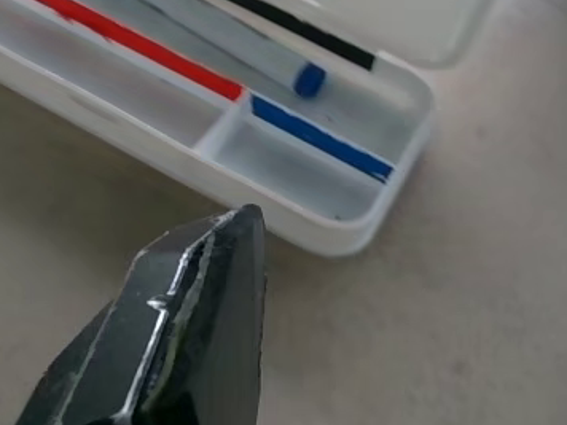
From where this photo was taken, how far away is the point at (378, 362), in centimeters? 19.7 cm.
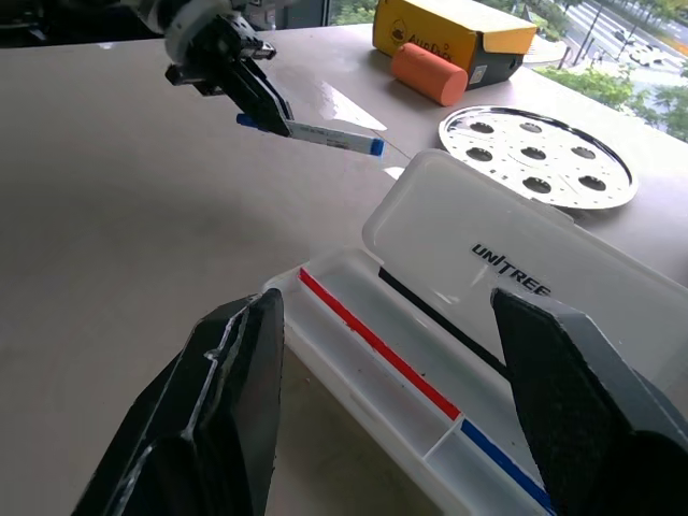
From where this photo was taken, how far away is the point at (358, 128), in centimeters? 46.9 cm.
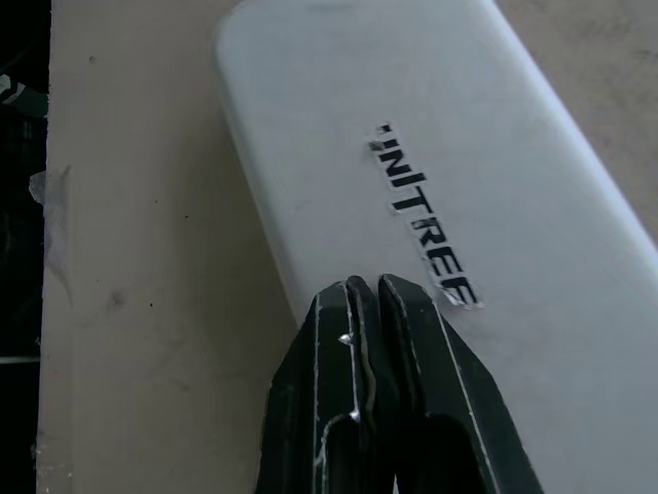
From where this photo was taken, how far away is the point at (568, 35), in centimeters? 12.6 cm.
